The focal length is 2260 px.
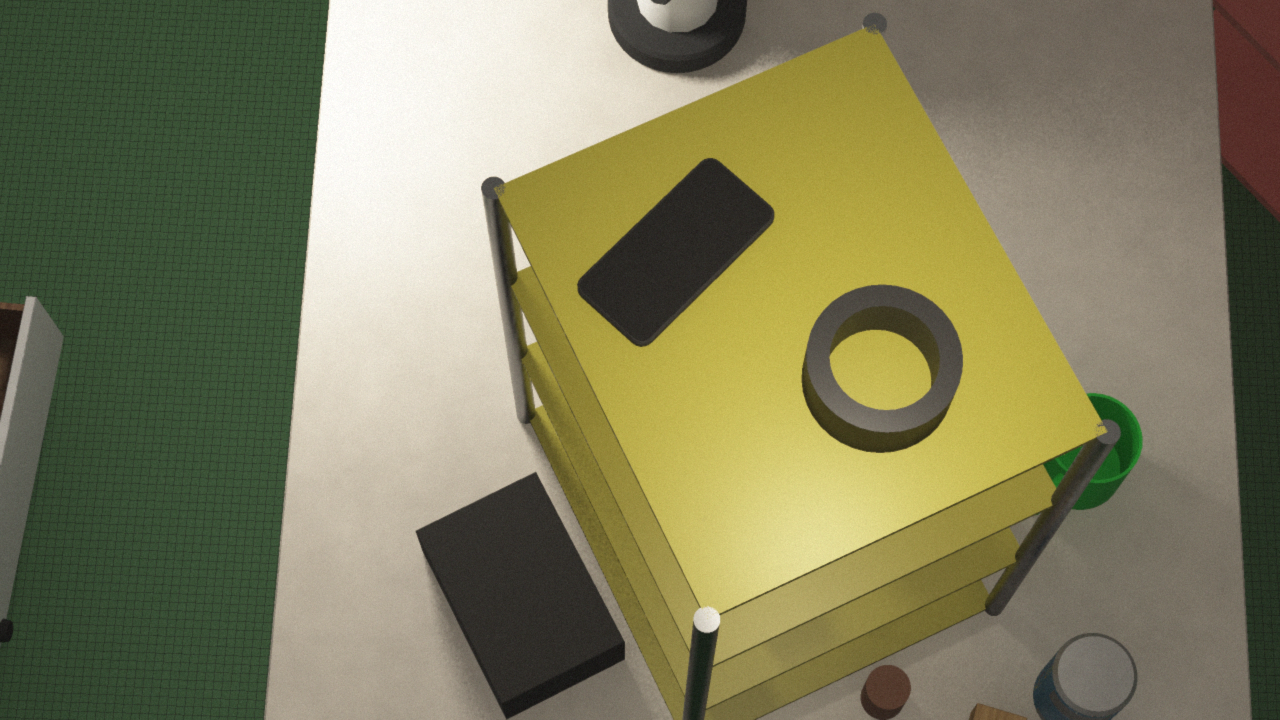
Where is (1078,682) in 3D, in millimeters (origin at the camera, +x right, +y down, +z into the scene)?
(380, 280, 1959)

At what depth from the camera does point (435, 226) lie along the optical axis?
87.38 inches

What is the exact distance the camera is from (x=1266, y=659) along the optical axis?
9.217 feet

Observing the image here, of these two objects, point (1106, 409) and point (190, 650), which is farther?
point (190, 650)

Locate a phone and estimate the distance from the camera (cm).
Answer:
[675, 252], 162.5 cm

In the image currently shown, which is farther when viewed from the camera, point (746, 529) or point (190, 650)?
point (190, 650)

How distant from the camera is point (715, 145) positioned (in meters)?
1.66

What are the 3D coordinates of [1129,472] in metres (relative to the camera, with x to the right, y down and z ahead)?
(0.445, 0.102, 2.056)

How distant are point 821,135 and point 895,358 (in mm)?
181

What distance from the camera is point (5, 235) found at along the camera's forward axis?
117.88 inches

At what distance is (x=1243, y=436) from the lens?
114.40 inches

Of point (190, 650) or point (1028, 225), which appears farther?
point (190, 650)

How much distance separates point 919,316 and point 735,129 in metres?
0.21

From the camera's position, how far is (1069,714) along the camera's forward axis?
6.483 feet

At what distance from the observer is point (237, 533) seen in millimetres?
2860

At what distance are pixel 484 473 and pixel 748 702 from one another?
329mm

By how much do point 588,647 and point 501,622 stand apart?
0.08 meters

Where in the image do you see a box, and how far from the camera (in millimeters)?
(521,595), 2019 millimeters

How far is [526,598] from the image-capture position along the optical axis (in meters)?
2.02
